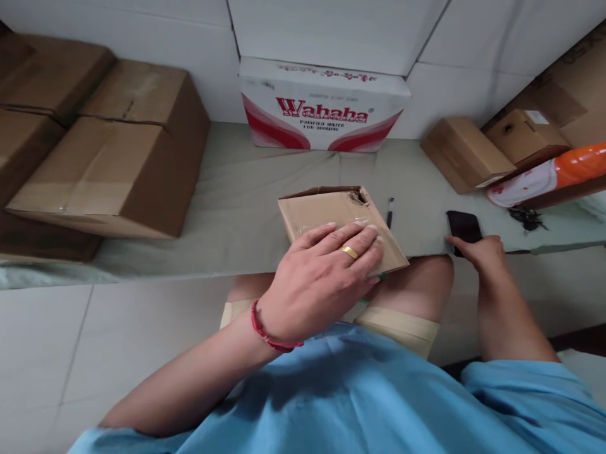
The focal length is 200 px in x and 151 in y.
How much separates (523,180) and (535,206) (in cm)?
14.5

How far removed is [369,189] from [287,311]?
0.438 meters

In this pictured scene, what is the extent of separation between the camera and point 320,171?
0.511 meters

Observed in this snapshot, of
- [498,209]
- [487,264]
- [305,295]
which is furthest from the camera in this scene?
[498,209]

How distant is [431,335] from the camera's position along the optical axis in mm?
407

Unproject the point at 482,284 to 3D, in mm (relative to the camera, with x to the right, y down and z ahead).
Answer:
(335, 144, 331)

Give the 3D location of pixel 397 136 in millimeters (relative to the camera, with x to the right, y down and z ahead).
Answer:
(297, -379, 592)

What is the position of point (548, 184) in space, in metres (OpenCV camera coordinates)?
(0.559, -0.128, 0.382)

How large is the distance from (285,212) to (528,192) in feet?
2.019

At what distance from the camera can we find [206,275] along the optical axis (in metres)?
0.402

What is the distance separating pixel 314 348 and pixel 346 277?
0.822 ft

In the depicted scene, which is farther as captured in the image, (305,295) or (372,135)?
(372,135)

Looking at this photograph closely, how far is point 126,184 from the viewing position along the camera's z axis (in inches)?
11.74

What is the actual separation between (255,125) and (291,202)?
36.3 cm

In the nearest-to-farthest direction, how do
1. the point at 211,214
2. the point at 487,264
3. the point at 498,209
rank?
the point at 487,264, the point at 211,214, the point at 498,209

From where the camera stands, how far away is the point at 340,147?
20.84 inches

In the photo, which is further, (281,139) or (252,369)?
(281,139)

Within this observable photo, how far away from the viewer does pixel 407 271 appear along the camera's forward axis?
1.516ft

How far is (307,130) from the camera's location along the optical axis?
18.70 inches

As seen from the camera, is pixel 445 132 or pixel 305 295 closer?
pixel 305 295

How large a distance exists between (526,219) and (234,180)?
0.786 meters

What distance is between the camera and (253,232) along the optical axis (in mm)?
434

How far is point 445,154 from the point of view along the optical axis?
20.61 inches
